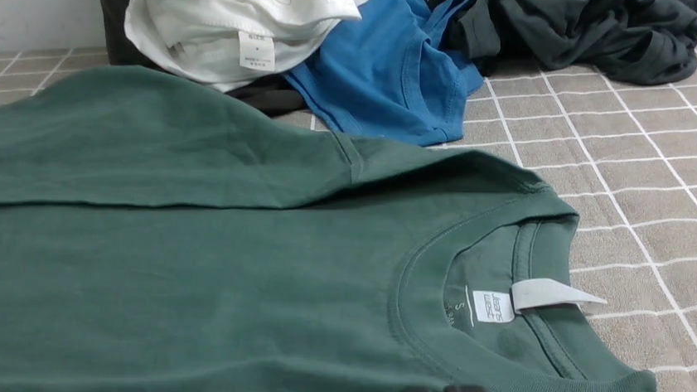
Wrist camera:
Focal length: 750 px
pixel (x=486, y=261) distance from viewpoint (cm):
41
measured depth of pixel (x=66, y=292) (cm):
41
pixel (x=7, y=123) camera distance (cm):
53
